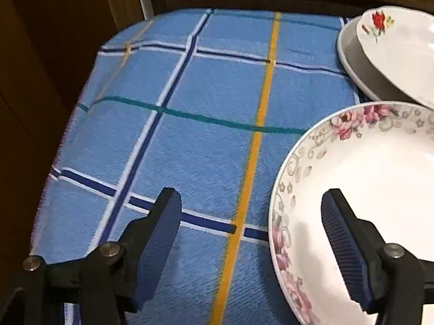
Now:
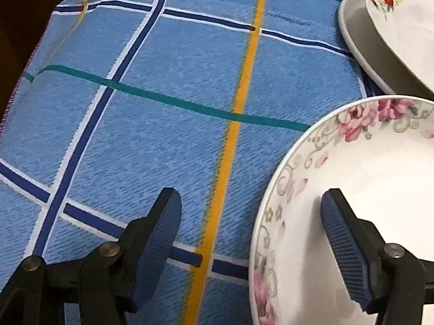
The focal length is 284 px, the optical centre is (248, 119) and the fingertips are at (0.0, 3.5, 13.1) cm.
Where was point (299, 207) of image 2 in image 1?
[307, 185]
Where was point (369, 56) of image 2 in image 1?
[363, 76]
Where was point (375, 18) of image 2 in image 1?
[365, 43]
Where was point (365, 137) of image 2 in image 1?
[356, 136]
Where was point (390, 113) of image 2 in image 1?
[375, 116]
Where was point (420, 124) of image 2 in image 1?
[402, 123]
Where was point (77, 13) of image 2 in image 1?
[121, 54]
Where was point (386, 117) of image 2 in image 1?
[372, 119]
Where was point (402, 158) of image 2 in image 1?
[389, 151]
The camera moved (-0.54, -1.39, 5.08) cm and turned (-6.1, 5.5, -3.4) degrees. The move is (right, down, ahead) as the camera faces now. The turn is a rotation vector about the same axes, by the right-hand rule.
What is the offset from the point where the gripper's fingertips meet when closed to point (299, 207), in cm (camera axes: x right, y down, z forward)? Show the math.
Same point in image 1: (307, 185)
Lens distortion: small
Without the rotation = (307, 185) rotated by (6.1, -5.5, 3.4) degrees = (275, 156)
Parallax in y = 156 − 207 = -51 px
Pixels from centre = 156 − 119 = 37 px
Depth = (focal length × move down − pixels from centre × move ahead) ÷ parallax = (284 × (-1.39) − 37 × 5.08) ÷ (-51) = (-394.76 − 187.96) ÷ (-51) = -582.72 ÷ (-51) = 11.4 cm
Right of the camera ≈ 2.1 cm
Down from the camera ≈ 3.7 cm
Offset = (right, down, depth) − fingertips = (2.1, 3.7, 11.4) − (0.0, 3.5, 13.1) = (2.1, 0.2, -1.7) cm
Is that point where the fingertips would close? maybe
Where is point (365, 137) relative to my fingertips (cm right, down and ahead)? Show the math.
Same point in image 1: (356, 136)
Lens distortion: small
Without the rotation = (356, 136) rotated by (6.1, -5.5, 3.4) degrees = (325, 111)
Parallax in x = 325 − 365 = -40 px
Pixels from centre = 325 − 248 = 77 px
Depth = (focal length × move right − pixels from centre × move ahead) ÷ parallax = (284 × (-0.54) − 77 × 5.08) ÷ (-40) = (-153.36 − 391.16) ÷ (-40) = -544.52 ÷ (-40) = 13.6 cm
Right of the camera ≈ 6.0 cm
Down from the camera ≈ 0.9 cm
Offset = (right, down, depth) − fingertips = (6.0, 0.9, 13.6) − (0.0, 3.5, 13.1) = (6.0, -2.6, 0.5) cm
Is that point where the fingertips would close? no
